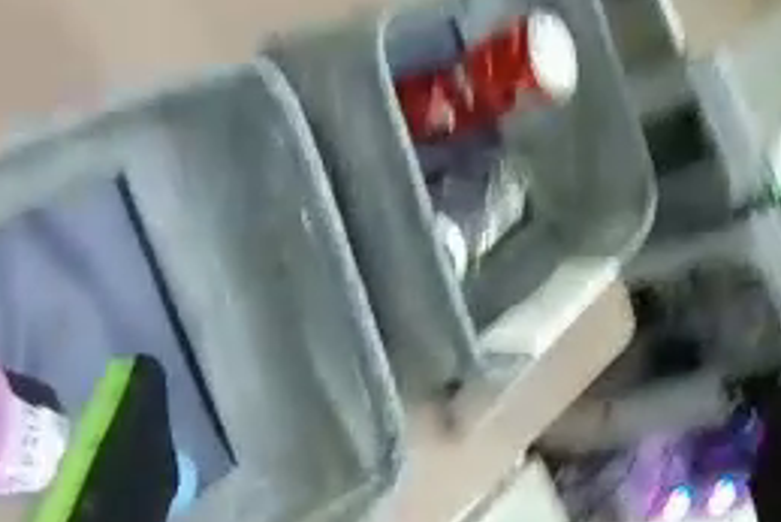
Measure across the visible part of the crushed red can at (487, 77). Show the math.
Physical size ≈ 5.1 cm
Edges: (476, 44), (502, 118)
Size in the image = √((502 − 476)² + (118 − 44)²) = 78 px
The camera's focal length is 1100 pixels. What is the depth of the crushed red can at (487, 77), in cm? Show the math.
Distance from the camera = focal length × physical size ÷ size in the image = 1100 × 5.1 ÷ 78 = 71.9 cm
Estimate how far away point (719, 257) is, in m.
1.767
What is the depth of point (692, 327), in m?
2.191
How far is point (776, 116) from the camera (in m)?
1.816
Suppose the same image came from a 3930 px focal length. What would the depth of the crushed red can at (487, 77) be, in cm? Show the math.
Distance from the camera = focal length × physical size ÷ size in the image = 3930 × 5.1 ÷ 78 = 257.0 cm
